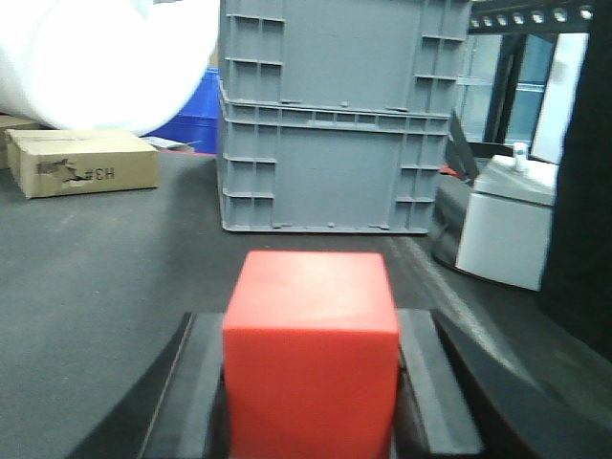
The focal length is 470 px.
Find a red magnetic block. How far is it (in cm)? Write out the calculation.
Pixel: (311, 330)
Endpoints: (225, 355), (398, 355)
Size in the image = 398 − 225 = 173 px
Real size ≈ 3.2 cm
Distance from the camera = focal length × real size ÷ size in the image = 470 × 3.2 ÷ 173 = 8.7 cm
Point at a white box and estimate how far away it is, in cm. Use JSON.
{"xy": [507, 229], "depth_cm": 70.1}
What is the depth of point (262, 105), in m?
0.763
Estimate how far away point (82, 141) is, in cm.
101.6
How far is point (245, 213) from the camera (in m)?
0.829
